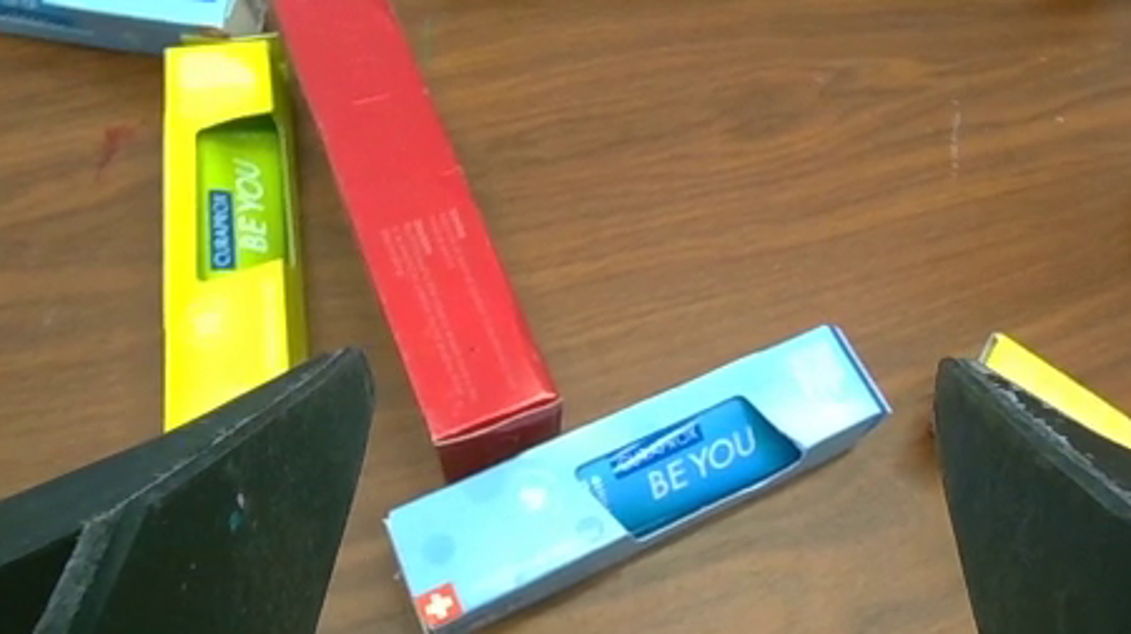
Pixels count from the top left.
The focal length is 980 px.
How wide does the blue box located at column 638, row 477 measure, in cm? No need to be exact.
4 cm

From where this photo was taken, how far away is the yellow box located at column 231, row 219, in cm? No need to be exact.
33 cm

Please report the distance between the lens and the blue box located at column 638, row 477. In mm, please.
308 mm

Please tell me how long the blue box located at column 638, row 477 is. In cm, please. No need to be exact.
16 cm

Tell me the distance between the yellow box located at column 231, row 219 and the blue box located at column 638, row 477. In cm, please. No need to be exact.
16 cm

